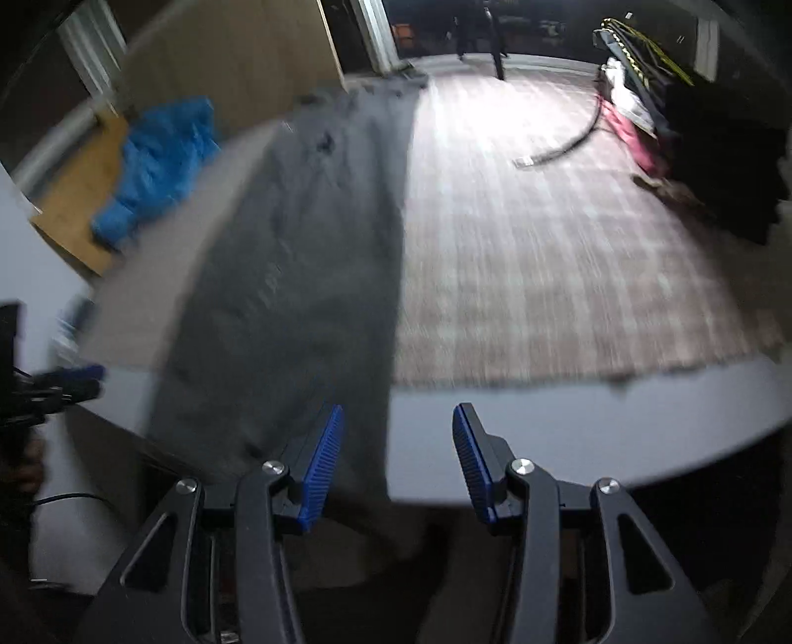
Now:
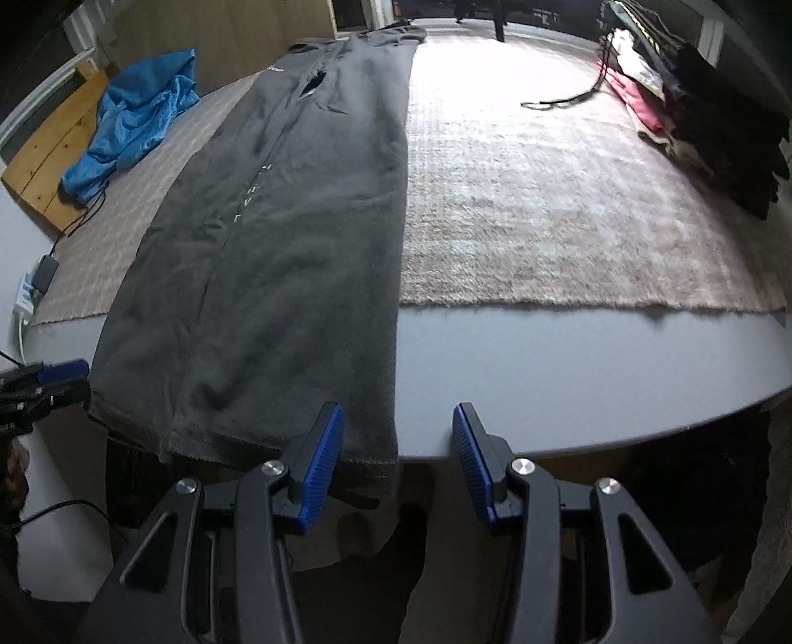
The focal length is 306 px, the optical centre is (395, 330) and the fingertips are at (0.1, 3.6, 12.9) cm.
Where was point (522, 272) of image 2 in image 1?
[494, 352]
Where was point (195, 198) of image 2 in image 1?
[224, 271]
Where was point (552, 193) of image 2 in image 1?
[532, 268]
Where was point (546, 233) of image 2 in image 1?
[520, 312]
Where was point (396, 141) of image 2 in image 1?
[393, 222]
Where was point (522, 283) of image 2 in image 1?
[493, 362]
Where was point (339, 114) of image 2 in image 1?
[346, 191]
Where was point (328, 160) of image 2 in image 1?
[336, 241]
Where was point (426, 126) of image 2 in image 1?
[423, 197]
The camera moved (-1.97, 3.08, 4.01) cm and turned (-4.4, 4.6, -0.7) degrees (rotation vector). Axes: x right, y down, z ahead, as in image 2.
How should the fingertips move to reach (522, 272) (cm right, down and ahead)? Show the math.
Same point in image 1: (494, 352)
Lens distortion: too large to triangulate
Estimated depth ≈ 14.8 cm
Right of the camera ≈ 6.7 cm
Down from the camera ≈ -3.0 cm
Offset = (right, down, depth) − fingertips = (6.7, -3.0, 14.8) − (0.1, 3.6, 12.9) = (6.6, -6.6, 1.9) cm
Would closing now pinch that exact spot? no
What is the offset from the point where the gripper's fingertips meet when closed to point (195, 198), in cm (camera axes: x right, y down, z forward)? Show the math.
Same point in image 1: (224, 271)
Lens distortion: too large to triangulate
Estimated depth ≈ 19.9 cm
Right of the camera ≈ -16.9 cm
Down from the camera ≈ -11.1 cm
Offset = (right, down, depth) − fingertips = (-16.9, -11.1, 19.9) − (0.1, 3.6, 12.9) = (-17.0, -14.7, 7.0) cm
Would closing now pinch that exact spot? no
